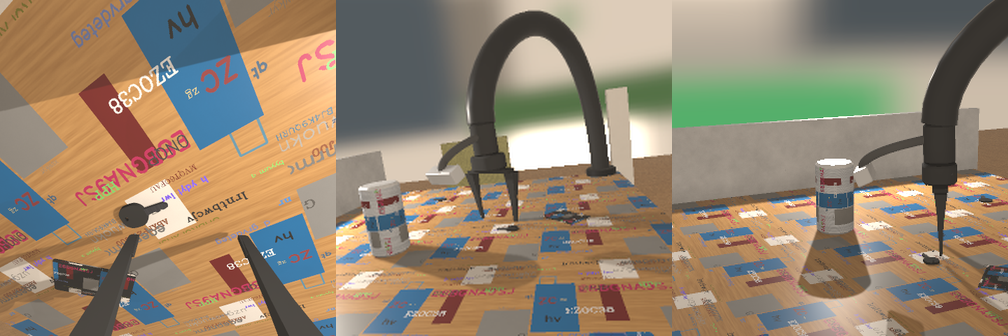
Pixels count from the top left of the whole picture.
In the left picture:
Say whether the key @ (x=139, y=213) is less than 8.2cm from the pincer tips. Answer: yes
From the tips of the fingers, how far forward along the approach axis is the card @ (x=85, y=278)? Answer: approximately 1.3cm
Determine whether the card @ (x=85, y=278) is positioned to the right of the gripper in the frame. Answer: no
